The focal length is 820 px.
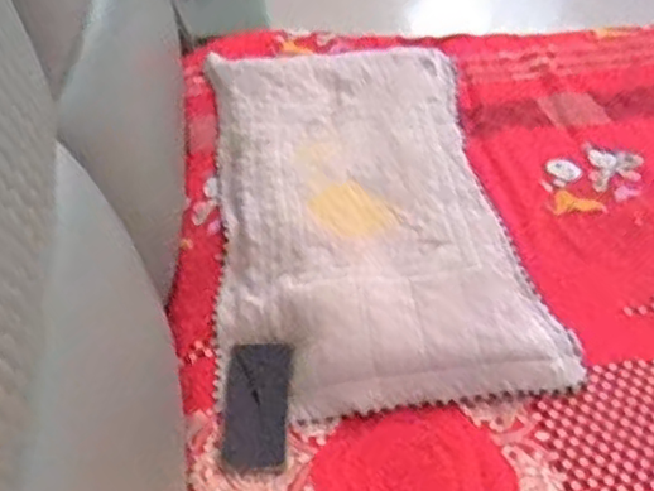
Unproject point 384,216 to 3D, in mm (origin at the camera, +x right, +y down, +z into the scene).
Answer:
(77, -39, 1111)

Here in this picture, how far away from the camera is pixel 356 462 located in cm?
88.2

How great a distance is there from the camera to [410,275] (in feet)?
3.334

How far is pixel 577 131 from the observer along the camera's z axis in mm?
1313

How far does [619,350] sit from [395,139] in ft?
1.385

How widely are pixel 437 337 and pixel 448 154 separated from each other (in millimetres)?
353

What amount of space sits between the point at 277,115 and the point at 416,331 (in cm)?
44.3

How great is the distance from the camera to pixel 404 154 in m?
1.186

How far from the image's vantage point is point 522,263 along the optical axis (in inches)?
43.24

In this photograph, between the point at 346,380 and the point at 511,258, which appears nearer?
the point at 346,380

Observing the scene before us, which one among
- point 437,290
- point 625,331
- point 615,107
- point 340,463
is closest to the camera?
point 340,463

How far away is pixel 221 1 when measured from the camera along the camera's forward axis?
5.638 ft

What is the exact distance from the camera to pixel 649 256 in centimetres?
114.2

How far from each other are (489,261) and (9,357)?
689mm

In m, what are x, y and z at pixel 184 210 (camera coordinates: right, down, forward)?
(-0.200, -0.050, 1.156)

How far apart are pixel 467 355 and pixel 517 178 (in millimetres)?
362

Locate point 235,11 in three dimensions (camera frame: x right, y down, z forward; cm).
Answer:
(-19.3, -49.3, 172.5)

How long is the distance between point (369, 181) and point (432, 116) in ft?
0.636

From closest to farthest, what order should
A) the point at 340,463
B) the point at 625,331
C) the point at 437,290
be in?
the point at 340,463, the point at 437,290, the point at 625,331

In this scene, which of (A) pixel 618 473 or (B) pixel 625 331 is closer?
(A) pixel 618 473

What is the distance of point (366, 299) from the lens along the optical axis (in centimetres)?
98.3

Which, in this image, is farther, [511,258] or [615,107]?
[615,107]

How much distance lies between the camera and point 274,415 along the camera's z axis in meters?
0.925
